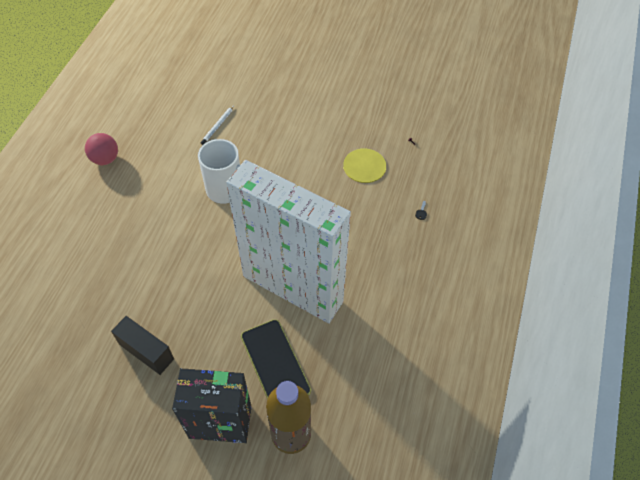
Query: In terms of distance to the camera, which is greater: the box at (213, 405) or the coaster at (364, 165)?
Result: the coaster
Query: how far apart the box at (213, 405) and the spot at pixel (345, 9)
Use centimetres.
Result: about 110.2 cm
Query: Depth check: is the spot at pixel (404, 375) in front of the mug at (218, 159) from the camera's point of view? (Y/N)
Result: Y
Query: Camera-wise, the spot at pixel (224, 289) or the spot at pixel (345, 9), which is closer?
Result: the spot at pixel (224, 289)
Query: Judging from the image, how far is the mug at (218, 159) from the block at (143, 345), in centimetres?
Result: about 41.8 cm
